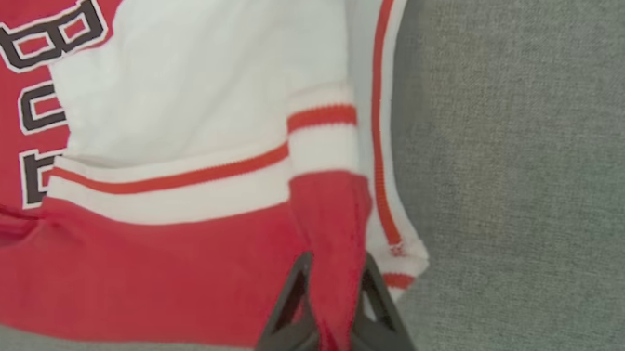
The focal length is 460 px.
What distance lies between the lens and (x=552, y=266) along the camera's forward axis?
0.568 ft

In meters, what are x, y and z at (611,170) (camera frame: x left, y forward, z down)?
(-0.110, 0.169, -0.002)

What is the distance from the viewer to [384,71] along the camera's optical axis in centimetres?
17.7

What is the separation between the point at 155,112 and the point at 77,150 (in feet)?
0.153

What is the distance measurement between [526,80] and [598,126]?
0.102 feet

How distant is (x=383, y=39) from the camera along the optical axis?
0.584ft

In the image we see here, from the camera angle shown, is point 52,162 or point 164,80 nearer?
point 164,80

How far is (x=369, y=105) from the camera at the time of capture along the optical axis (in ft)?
0.563

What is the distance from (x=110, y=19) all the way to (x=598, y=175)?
0.691 ft

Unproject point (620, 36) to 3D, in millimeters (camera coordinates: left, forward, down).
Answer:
(-112, 169, -50)

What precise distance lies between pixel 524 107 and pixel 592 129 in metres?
0.026

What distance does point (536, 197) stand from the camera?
0.574 ft

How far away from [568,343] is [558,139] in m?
0.079

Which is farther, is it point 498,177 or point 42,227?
point 42,227

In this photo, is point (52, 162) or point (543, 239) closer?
point (543, 239)

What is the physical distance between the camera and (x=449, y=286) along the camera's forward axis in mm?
183

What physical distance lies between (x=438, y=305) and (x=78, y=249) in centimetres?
15.2

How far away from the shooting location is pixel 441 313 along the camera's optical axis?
0.185 meters

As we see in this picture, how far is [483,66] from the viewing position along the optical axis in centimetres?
18.1

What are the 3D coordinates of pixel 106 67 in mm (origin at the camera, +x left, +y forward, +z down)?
(88, 201, -46)

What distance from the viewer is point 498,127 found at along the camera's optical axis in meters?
0.179
